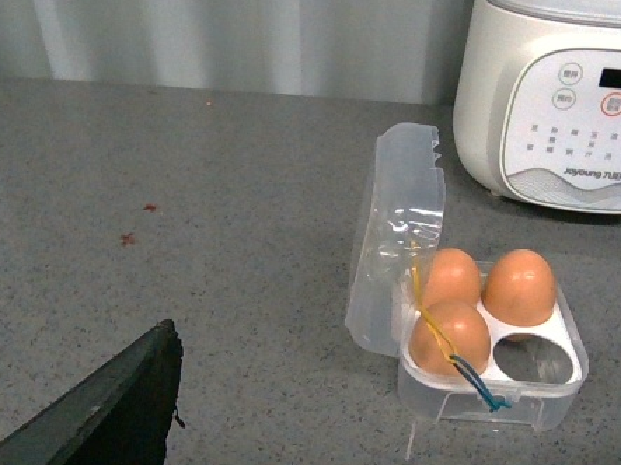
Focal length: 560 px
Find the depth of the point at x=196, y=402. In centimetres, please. ~30.7 centimetres
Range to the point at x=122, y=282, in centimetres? ~39.5 centimetres
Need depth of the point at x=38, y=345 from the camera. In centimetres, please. ~34.4 centimetres
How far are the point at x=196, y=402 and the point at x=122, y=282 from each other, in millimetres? ~124 millimetres
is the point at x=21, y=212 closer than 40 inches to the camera Yes
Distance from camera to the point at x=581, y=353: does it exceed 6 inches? Yes
